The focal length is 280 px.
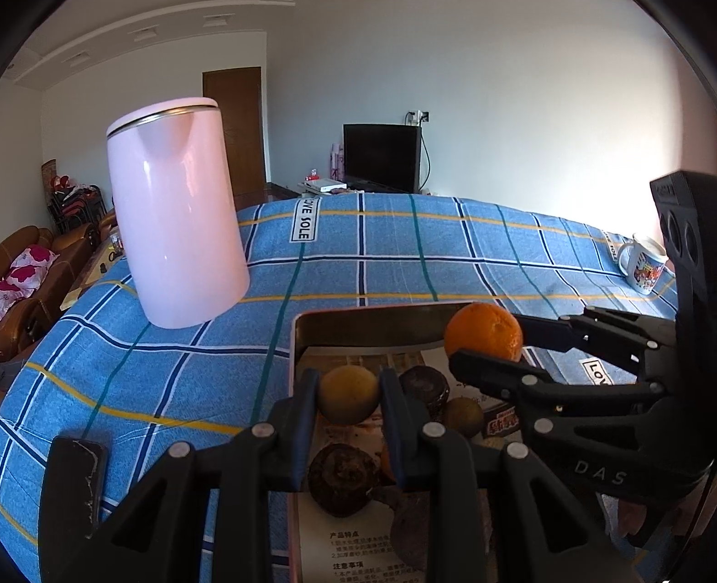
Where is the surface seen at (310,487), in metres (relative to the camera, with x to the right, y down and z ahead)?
(-0.024, 0.100, 0.116)

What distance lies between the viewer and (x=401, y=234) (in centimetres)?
37.4

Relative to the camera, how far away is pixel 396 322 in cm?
20.8

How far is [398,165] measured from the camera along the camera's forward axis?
5.232 feet

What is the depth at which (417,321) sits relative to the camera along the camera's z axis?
0.21 metres

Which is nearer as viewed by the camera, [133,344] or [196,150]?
[196,150]

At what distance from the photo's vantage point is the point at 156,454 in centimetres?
12.4

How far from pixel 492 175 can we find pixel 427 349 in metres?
1.41

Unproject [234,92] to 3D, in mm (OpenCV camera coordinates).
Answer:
(-1751, -2940, 3007)

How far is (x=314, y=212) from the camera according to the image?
1.255 ft

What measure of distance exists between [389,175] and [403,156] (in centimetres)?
18.7

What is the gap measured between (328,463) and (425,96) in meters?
1.88

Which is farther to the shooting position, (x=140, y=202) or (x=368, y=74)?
(x=368, y=74)

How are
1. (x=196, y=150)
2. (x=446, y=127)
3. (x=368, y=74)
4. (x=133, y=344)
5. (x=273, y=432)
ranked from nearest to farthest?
1. (x=273, y=432)
2. (x=196, y=150)
3. (x=133, y=344)
4. (x=446, y=127)
5. (x=368, y=74)

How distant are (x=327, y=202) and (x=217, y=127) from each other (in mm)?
208

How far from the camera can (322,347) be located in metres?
0.21

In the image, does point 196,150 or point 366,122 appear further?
point 366,122

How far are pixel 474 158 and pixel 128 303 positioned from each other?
1.60 m

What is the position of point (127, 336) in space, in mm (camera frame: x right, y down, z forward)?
(-242, 44, 216)

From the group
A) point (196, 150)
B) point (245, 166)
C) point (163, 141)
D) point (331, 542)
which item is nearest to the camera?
point (331, 542)

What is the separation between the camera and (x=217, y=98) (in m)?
2.91

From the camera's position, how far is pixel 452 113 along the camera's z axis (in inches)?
51.54

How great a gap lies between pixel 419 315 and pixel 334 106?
102.95 inches
